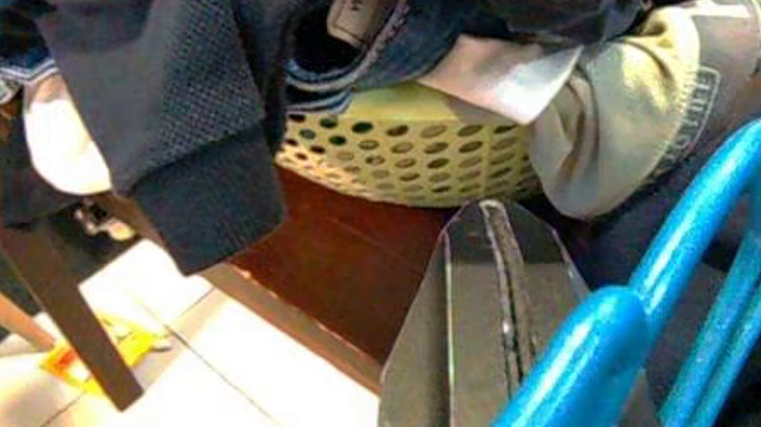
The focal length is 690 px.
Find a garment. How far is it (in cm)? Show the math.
Pixel: (646, 97)
Edges: (644, 23), (719, 132)
Span in the image = sqrt((719 - 644)**2 + (132 - 23)**2) = 132 px
Physical span ~ 3.9 cm
Depth = focal length * physical span / span in the image = 690 * 3.9 / 132 = 20.4 cm
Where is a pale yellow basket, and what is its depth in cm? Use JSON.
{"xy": [407, 145], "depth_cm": 22.7}
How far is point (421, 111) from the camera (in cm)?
18.5
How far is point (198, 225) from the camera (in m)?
0.130
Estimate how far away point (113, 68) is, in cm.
15.0
